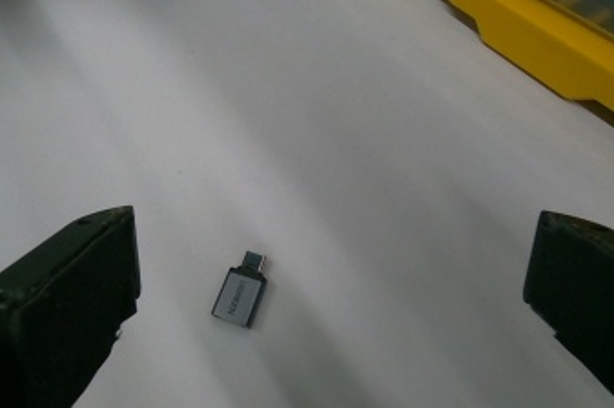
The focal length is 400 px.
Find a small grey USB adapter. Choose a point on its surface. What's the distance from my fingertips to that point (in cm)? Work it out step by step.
Where the fingertips would meet: at (322, 212), depth ≈ 11.2 cm
Small grey USB adapter: at (241, 294), depth ≈ 14.2 cm
Forward = object depth - fingertip depth = 14.2 - 11.2 = 3.0 cm
Right of the fingertips ≈ -2.7 cm
Down from the fingertips ≈ 3.1 cm
Straight-line distance = sqrt(forward^2 + right^2 + down^2) = sqrt(3.0^2 + (-2.7)^2 + 3.1^2) = 5.1 cm
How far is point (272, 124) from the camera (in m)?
0.184
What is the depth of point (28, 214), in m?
0.172
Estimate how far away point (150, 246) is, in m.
0.160
